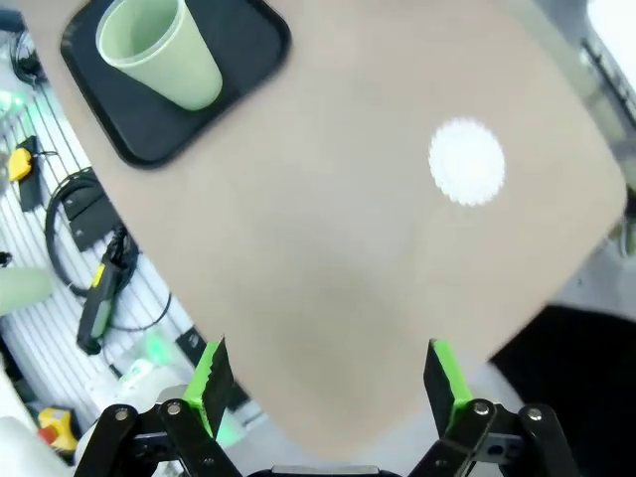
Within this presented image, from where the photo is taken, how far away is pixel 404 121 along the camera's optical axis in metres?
0.397

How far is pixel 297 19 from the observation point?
394mm

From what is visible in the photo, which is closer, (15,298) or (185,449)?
(185,449)

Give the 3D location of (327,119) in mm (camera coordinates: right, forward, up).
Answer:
(9, 400, 148)

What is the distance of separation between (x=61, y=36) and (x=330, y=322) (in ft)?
2.014

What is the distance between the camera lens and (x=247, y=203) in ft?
1.335

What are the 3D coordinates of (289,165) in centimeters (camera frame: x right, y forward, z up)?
(-3.4, 40.4, 9.4)

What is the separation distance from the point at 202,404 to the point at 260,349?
318 millimetres

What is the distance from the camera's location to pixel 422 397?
409 millimetres

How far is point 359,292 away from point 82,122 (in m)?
0.440

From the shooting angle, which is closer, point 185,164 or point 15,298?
point 185,164

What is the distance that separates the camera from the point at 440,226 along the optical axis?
0.401 metres

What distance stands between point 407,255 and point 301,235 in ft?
0.405

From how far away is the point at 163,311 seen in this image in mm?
567

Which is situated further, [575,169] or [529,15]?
[529,15]

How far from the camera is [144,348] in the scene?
55.9cm

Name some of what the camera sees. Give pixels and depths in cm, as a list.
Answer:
- bare coaster (466, 162): 39.7 cm

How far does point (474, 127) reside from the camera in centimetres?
39.4
